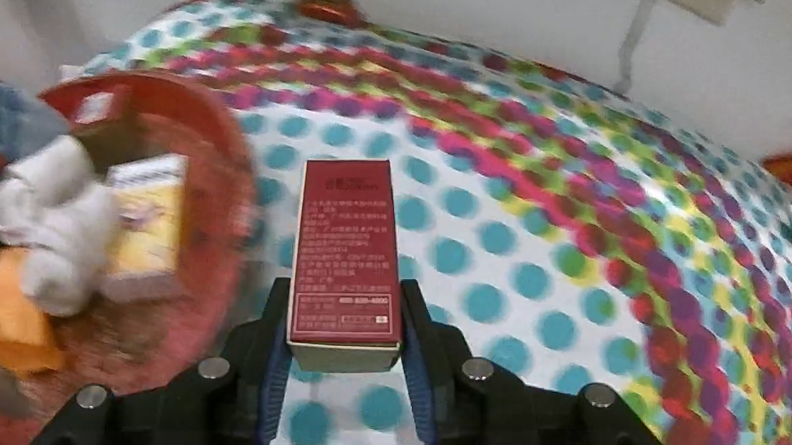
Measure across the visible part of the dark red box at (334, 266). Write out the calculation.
Physical size ≈ 2.7 cm
Edges: (293, 266), (398, 266)
Size in the image = 398 − 293 = 105 px
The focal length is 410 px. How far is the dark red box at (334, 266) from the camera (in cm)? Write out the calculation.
Distance = focal length × physical size / size in the image = 410 × 2.7 / 105 = 10.5 cm
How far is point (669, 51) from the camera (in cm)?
28.3
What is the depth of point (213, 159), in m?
0.29
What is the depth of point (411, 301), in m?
0.10
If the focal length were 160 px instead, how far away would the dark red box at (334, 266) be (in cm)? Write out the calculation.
Distance = focal length × physical size / size in the image = 160 × 2.7 / 105 = 4.1 cm
